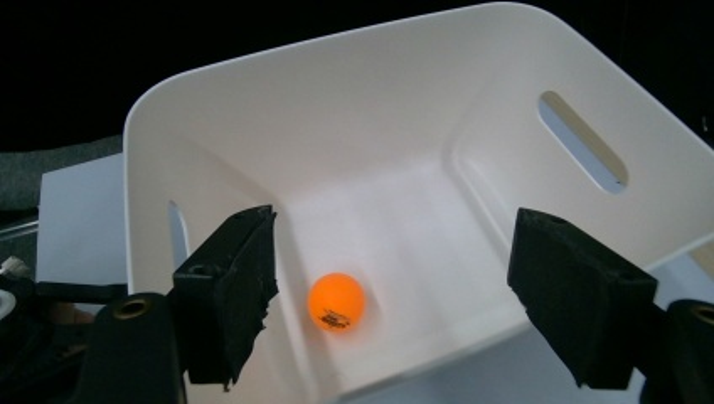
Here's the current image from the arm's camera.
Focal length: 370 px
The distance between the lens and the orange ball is 0.243 m.
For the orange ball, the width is 0.038 m.
